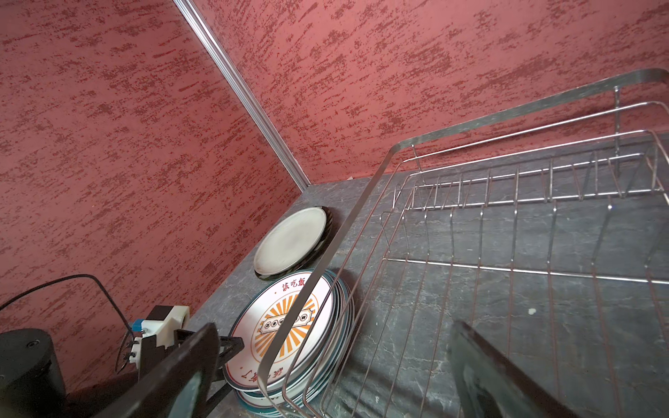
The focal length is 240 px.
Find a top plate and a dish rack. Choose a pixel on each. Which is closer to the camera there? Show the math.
Top plate: pixel (293, 237), depth ≈ 59.3 cm
Dish rack: pixel (521, 242), depth ≈ 29.4 cm
Compare the depths: 29.4 < 59.3
Closer to the camera: dish rack
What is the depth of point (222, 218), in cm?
72.1
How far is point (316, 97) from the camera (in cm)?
62.1
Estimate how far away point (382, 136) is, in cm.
58.7
